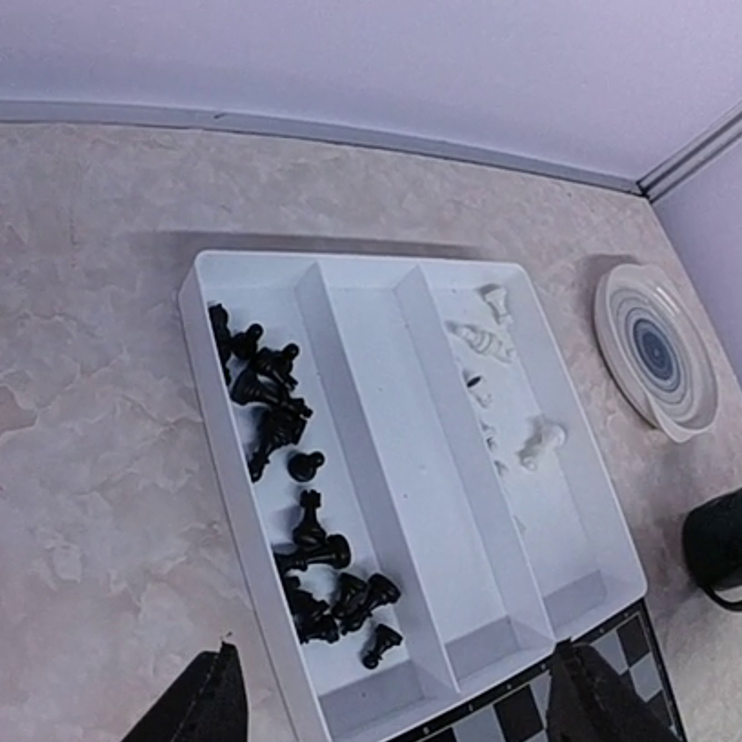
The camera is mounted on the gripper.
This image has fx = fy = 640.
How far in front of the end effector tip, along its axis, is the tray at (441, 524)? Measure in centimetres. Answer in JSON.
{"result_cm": 23.8}
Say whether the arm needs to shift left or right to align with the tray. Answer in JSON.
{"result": "right"}
